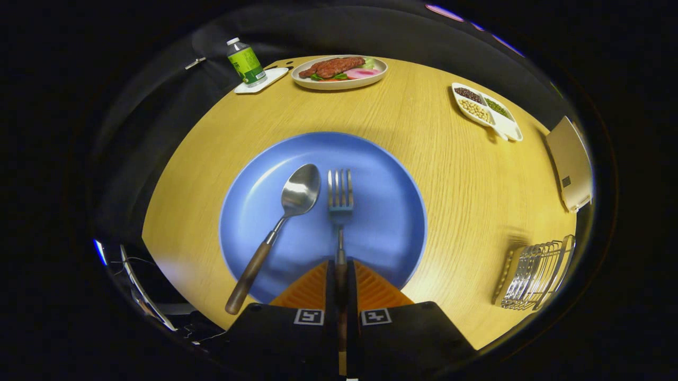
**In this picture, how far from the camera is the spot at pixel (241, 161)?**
22.4 cm

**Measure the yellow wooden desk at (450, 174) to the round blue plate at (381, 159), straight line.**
9.2 cm

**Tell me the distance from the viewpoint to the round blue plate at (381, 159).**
17.7 cm

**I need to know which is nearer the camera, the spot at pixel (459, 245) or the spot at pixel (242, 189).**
the spot at pixel (459, 245)

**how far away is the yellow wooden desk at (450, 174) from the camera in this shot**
18.2 cm

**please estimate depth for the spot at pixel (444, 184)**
17.8 cm

